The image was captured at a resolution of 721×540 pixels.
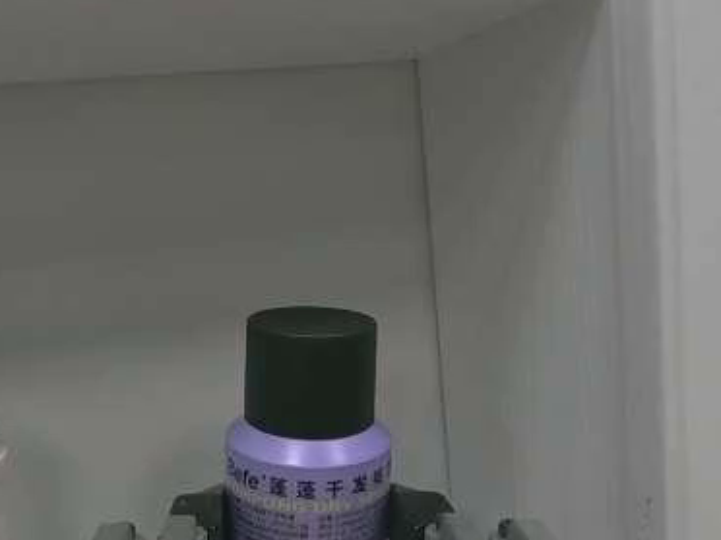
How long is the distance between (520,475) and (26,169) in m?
0.179

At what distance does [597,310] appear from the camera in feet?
0.655

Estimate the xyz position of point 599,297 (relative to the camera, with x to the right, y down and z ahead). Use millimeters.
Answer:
(60, 7, 198)

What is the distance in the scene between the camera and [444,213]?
0.867 ft

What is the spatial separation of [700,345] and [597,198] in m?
0.042

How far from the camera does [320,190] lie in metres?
0.259

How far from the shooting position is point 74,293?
226 millimetres

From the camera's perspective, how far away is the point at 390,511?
0.191 metres

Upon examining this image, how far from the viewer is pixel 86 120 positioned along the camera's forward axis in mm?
225

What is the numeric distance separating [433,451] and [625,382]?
0.105m

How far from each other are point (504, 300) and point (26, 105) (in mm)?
155

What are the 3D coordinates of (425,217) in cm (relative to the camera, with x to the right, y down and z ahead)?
(2.2, -1.8, 27.5)

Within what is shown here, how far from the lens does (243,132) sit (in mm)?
246

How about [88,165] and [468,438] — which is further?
[468,438]

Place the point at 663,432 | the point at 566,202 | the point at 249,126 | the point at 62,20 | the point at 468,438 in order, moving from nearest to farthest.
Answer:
the point at 62,20 < the point at 663,432 < the point at 566,202 < the point at 249,126 < the point at 468,438

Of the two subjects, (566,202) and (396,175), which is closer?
(566,202)

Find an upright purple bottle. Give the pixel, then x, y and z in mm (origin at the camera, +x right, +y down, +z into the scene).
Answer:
[309,488], at (-12, 51, 174)

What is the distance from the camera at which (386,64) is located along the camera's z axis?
265mm
